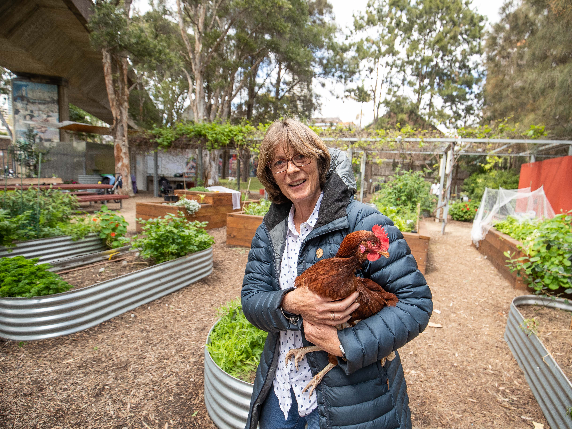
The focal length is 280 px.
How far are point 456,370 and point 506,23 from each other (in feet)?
52.1

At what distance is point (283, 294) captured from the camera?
3.46 ft

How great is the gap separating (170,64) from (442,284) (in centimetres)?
1430

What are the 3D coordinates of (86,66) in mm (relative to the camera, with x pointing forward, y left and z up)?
(15157, 10467, 7828)

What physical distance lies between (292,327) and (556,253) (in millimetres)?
3587

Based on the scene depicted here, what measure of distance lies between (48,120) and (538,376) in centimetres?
1944

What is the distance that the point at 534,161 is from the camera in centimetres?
942

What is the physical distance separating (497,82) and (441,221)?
25.4 feet

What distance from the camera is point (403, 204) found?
8246 millimetres

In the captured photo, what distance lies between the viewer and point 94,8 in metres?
11.1

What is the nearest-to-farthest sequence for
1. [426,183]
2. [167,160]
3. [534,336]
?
[534,336], [426,183], [167,160]

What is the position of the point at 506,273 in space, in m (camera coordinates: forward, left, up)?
(4.56, -3.79, -1.02)

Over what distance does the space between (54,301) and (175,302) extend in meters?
1.23

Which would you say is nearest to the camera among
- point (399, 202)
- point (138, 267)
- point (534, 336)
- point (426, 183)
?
point (534, 336)

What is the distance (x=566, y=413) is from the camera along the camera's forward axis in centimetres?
165

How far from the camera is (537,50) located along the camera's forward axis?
793cm

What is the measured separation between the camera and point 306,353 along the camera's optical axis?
1100mm

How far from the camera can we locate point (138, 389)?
2.26 metres

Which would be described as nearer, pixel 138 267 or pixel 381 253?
pixel 381 253

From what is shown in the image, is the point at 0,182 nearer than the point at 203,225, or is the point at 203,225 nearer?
the point at 203,225

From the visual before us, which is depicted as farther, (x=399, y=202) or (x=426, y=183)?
(x=426, y=183)

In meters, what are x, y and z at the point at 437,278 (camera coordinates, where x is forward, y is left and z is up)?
(4.73, -2.66, -1.12)

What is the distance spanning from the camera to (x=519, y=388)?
225cm
